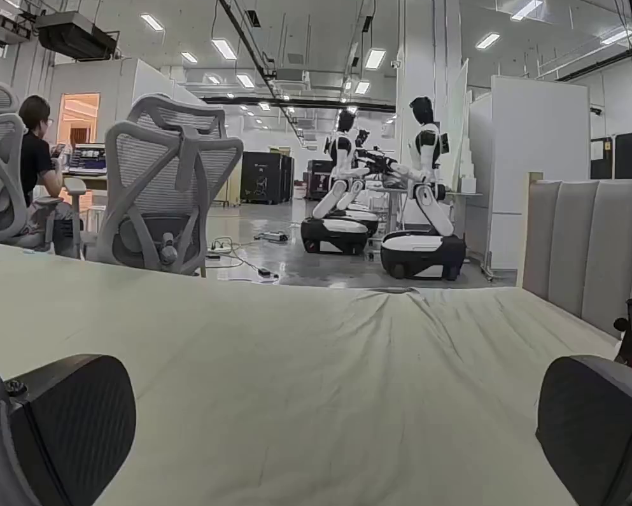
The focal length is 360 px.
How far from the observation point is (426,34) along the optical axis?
5.10 m

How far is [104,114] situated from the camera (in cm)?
594.1

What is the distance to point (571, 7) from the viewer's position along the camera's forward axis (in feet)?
16.42

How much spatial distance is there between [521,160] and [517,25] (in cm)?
524.3

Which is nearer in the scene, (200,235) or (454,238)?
(200,235)

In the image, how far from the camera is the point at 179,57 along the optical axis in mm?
6963

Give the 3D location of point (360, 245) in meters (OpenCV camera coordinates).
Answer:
(0.455, -0.074, 3.709)

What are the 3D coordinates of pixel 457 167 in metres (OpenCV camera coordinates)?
(1.388, -0.804, 3.295)

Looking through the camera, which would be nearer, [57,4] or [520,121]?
[520,121]

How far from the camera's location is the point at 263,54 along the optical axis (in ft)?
24.13

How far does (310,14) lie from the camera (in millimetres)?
6570

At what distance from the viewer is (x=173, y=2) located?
18.711ft

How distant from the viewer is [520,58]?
609.4 centimetres

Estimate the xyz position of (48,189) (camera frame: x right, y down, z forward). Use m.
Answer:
(-1.427, -0.261, 1.576)

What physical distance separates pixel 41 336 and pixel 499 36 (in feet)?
26.59

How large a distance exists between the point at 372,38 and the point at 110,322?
23.800 ft

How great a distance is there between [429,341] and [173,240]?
942 millimetres

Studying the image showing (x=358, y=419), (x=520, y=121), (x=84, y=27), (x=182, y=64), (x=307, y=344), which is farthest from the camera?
(x=182, y=64)

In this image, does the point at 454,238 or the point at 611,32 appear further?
the point at 611,32

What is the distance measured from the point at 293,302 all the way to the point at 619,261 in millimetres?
783

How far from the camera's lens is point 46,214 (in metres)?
1.54

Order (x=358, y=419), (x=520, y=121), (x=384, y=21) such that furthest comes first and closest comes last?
(x=384, y=21)
(x=520, y=121)
(x=358, y=419)

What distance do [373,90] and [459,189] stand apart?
15.931 ft
